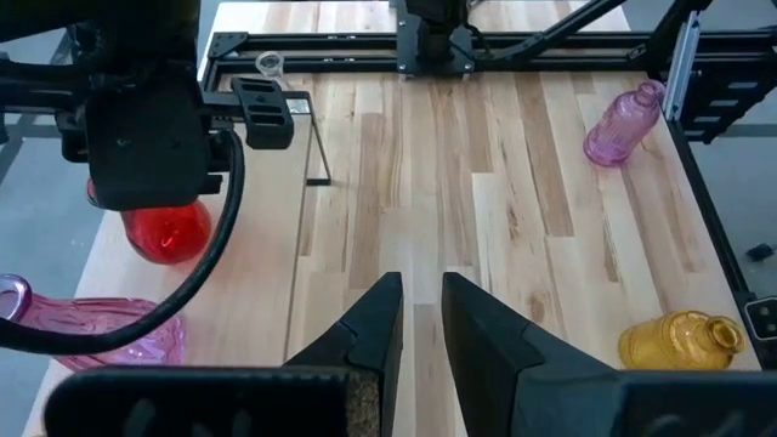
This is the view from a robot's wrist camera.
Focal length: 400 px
**Measuring distance in pixels from the image's bottom edge, which of the yellow vase located at column 688, row 340 or the red vase located at column 168, row 231 is closer?
A: the red vase B: the yellow vase**
B: the yellow vase

**If a robot used the yellow vase located at column 688, row 340's position as its estimate of where the red vase located at column 168, row 231 is, which way would that estimate be off in the image, right or left?
A: right B: left**
A: right

**Suppose a hand passes sideways just in front of the lens, blocking the red vase located at column 168, row 231 earlier than the yellow vase located at column 688, row 340. From which side, left or right, did it enter?
A: right B: left**
B: left

**Suppose the picture is drawn on a screen starting at its bottom row. Which shows up first, the yellow vase located at column 688, row 340 or the red vase located at column 168, row 231?
A: the red vase B: the yellow vase**
B: the yellow vase

